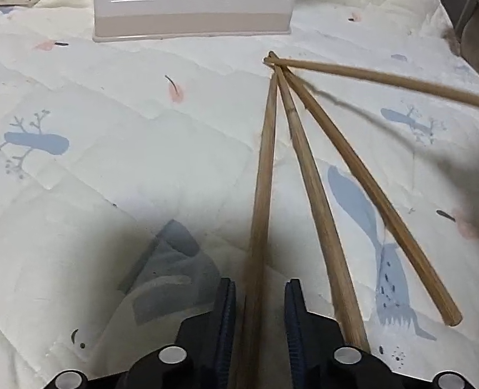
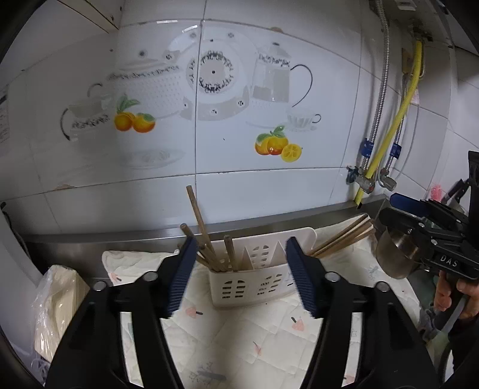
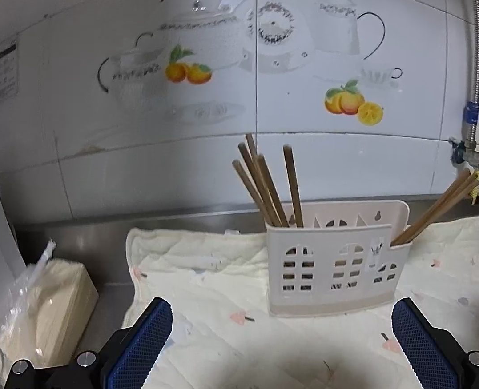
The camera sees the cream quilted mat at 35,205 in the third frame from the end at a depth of 14.1 cm.
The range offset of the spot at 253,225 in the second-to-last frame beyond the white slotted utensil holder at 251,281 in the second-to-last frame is 10.9 cm.
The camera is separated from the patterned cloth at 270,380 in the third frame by 25.1 cm.
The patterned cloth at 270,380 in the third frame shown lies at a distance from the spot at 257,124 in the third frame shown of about 33.2 cm.
